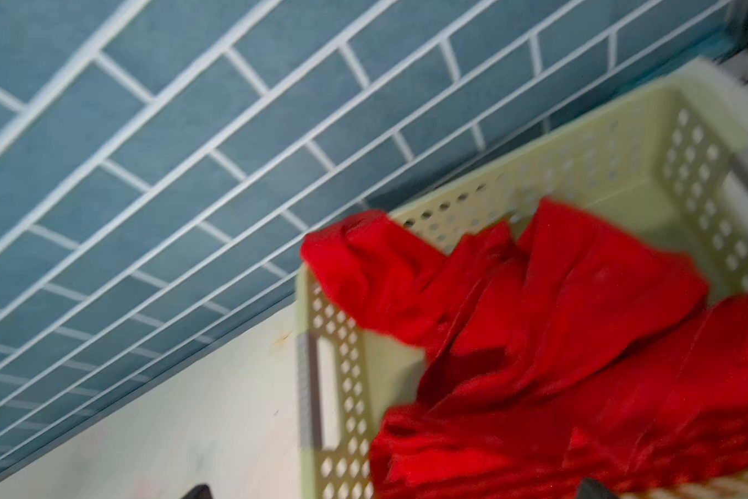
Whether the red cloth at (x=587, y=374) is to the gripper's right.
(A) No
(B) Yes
B
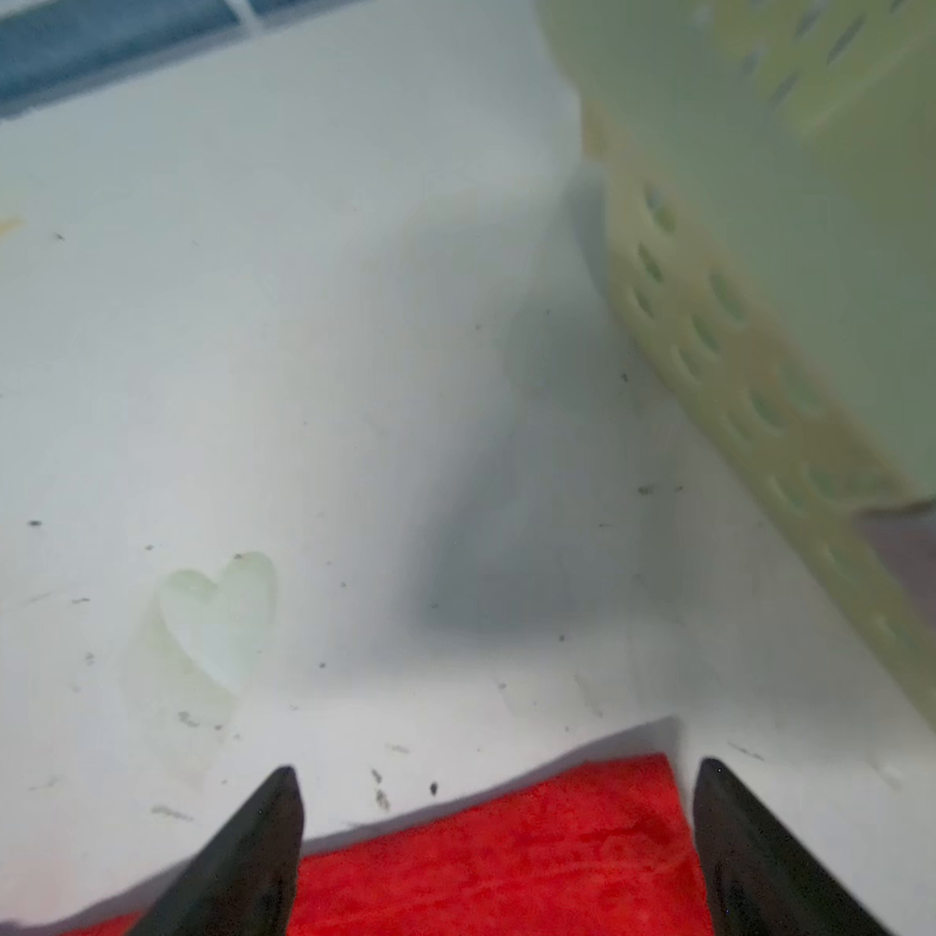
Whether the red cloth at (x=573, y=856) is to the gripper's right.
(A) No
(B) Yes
B
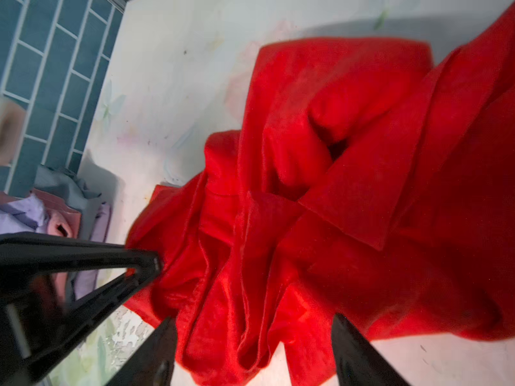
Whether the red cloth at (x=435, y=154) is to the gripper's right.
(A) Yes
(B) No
A
